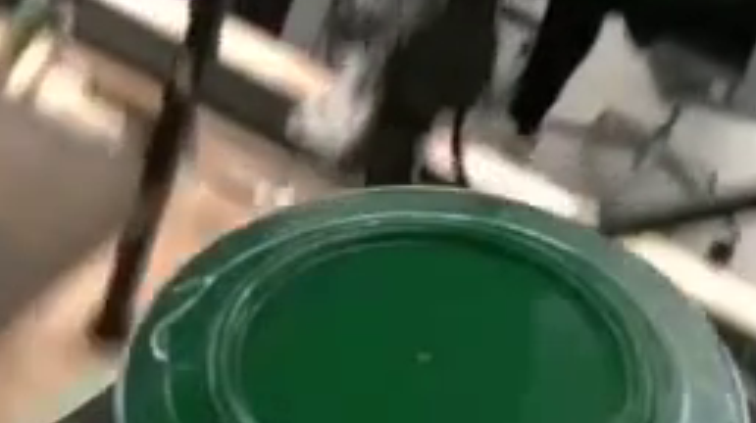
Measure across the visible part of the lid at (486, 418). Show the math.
Real span ≈ 4.5 cm
Endpoints: (119, 418), (745, 418)
Apparent span = 745 - 119 = 626 px
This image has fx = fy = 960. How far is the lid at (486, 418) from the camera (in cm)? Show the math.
Distance = focal length × real span / apparent span = 960 × 4.5 / 626 = 6.9 cm
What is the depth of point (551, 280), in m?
0.075
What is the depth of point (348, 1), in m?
2.331
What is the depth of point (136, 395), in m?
0.067
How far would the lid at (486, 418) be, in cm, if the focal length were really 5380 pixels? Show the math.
Distance = focal length × real span / apparent span = 5380 × 4.5 / 626 = 38.7 cm
